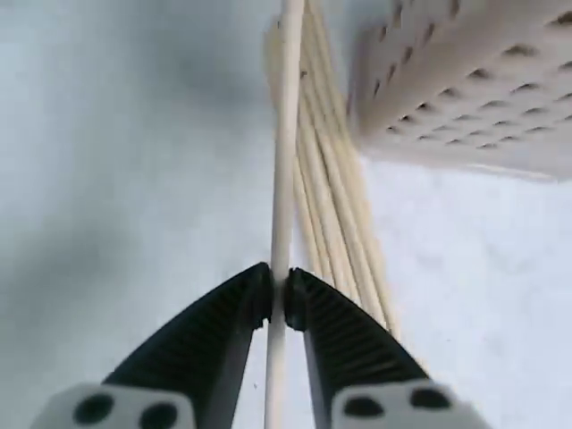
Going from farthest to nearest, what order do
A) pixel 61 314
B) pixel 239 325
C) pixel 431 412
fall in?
1. pixel 61 314
2. pixel 239 325
3. pixel 431 412

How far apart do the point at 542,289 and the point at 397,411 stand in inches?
7.62

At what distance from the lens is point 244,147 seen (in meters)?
0.204

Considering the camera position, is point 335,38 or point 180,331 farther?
point 335,38

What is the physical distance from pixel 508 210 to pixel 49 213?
0.774 feet

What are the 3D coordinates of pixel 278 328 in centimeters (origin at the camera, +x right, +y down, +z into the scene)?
(-0.5, 3.9, 13.7)

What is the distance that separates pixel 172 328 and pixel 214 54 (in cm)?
15.0

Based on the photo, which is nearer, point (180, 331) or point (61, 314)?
point (180, 331)

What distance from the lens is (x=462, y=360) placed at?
0.708 ft

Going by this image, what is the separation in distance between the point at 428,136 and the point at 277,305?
10.7cm

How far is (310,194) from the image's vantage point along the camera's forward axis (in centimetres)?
20.8

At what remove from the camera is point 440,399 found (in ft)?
0.250

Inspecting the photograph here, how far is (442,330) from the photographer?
0.706 ft

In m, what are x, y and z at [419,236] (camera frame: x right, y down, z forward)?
(0.067, 0.012, 0.215)

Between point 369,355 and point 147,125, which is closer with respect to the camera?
point 369,355

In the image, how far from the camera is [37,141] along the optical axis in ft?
0.627

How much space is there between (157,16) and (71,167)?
0.085 m

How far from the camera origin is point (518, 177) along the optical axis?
22.5cm

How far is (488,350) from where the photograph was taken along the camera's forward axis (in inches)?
8.61

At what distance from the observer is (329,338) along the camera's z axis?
0.099 m

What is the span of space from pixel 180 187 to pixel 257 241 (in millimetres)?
47

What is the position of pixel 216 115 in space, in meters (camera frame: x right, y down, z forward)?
(-0.039, -0.050, 0.203)

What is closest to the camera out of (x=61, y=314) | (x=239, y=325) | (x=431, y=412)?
(x=431, y=412)
